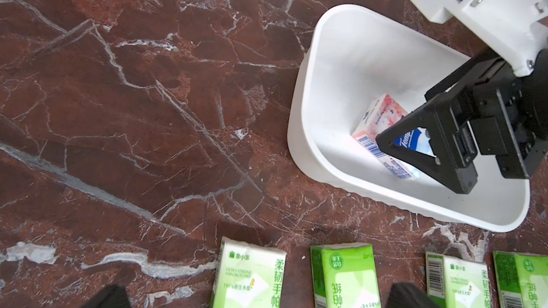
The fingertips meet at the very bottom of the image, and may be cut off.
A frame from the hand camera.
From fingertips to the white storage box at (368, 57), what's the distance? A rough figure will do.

Approx. 28 centimetres

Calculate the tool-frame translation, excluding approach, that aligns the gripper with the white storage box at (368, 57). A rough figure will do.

Right: 12 centimetres, up: 3 centimetres

